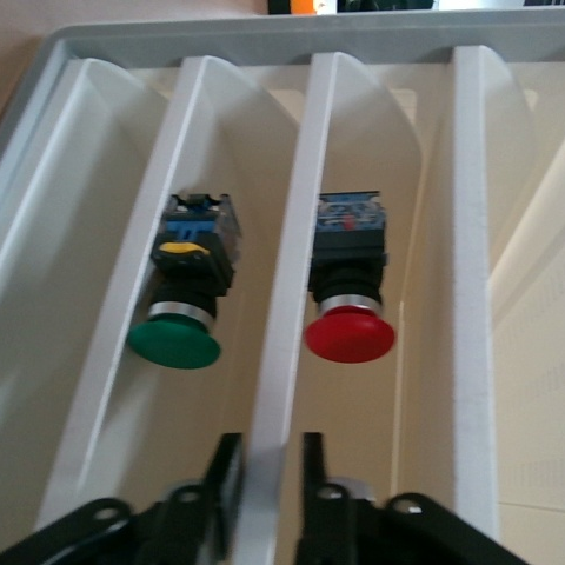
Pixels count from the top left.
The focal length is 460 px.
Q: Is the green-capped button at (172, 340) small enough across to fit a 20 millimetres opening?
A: no
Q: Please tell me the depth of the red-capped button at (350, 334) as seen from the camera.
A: 183 millimetres
